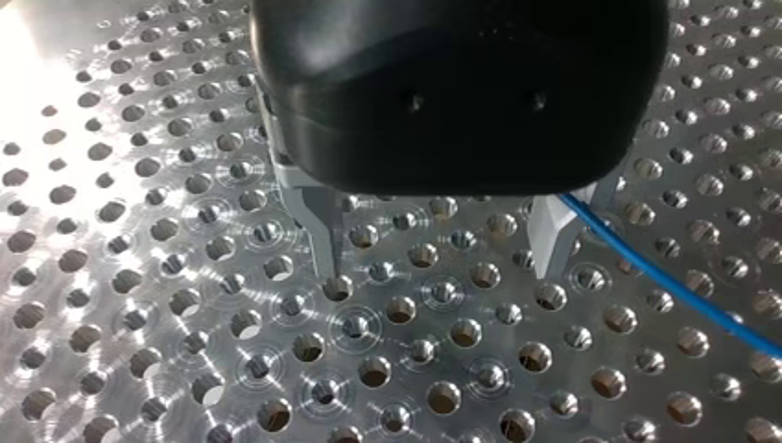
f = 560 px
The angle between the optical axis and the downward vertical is 34 degrees.
